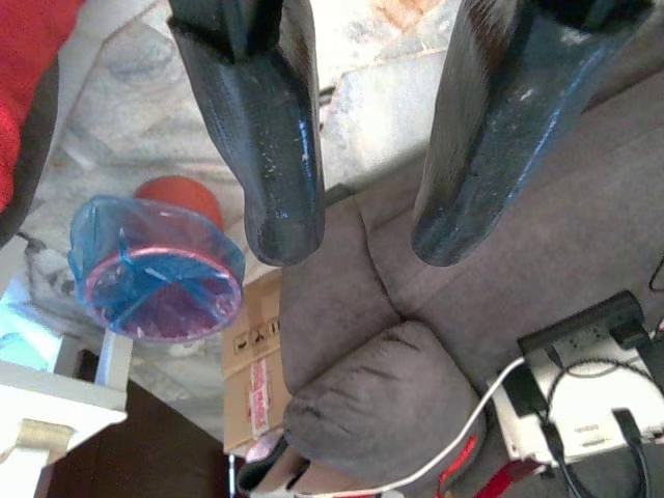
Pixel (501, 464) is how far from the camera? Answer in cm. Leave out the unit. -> 85.1
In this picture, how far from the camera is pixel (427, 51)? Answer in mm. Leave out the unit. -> 786
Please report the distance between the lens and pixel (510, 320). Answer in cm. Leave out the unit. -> 68.5
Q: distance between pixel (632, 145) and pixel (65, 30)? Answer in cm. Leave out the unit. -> 72.2
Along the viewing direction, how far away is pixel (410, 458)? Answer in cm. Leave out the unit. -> 70.0
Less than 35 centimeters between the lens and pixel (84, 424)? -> no
